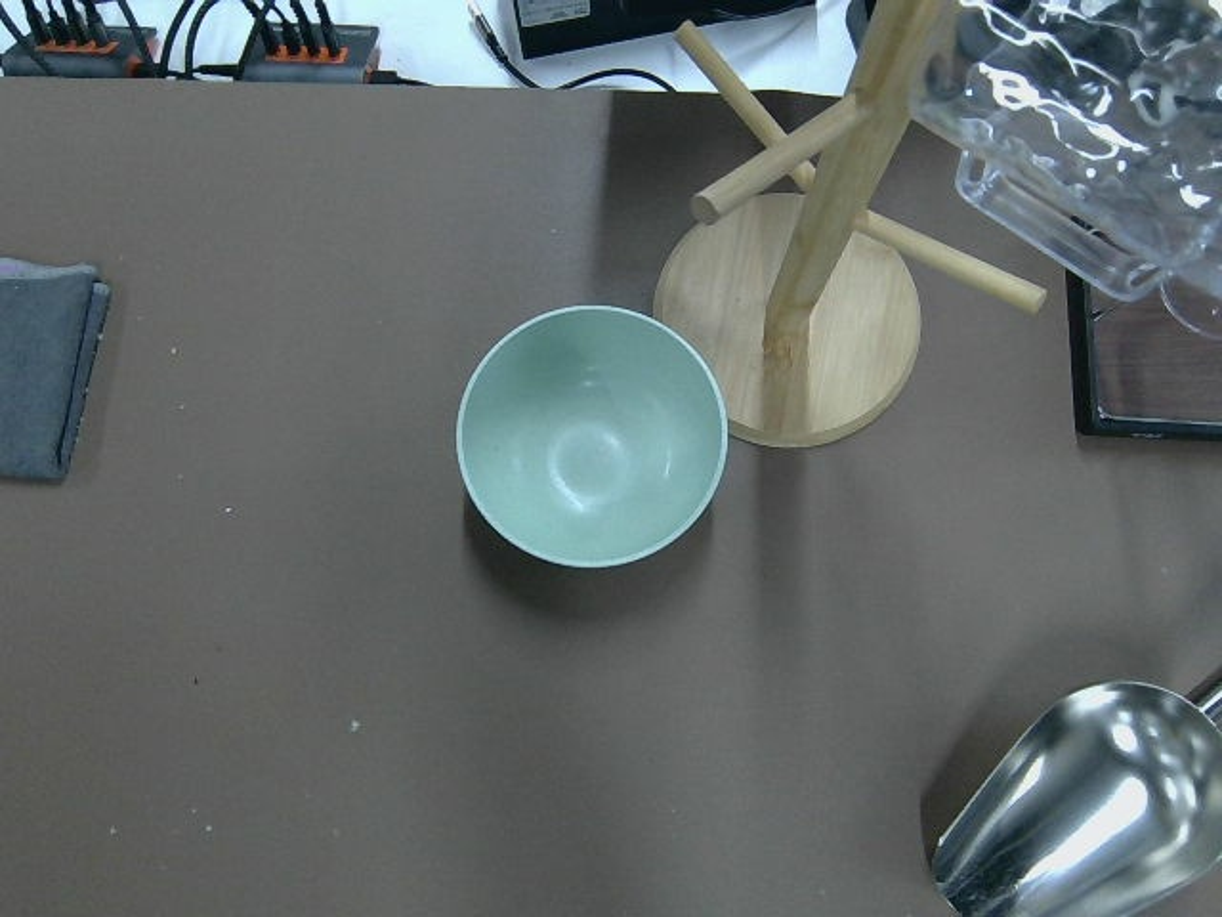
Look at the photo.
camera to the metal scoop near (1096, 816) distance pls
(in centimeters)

Around 42 cm

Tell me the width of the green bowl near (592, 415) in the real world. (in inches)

Around 5 in

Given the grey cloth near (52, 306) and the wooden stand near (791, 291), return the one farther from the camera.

The grey cloth

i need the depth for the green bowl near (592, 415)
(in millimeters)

Around 479 mm

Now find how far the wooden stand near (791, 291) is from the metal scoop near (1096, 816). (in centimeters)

Around 29 cm

